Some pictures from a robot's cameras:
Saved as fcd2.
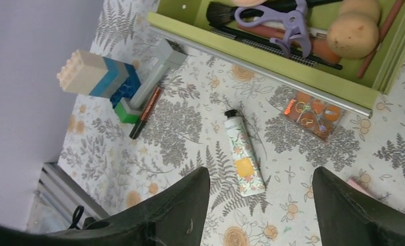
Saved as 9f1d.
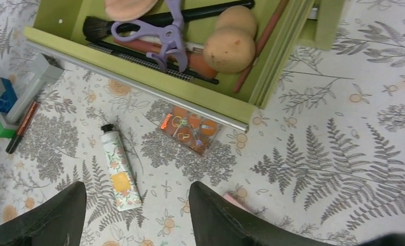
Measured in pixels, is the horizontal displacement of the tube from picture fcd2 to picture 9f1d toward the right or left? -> Left
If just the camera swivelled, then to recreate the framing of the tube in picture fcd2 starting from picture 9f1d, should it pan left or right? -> Left
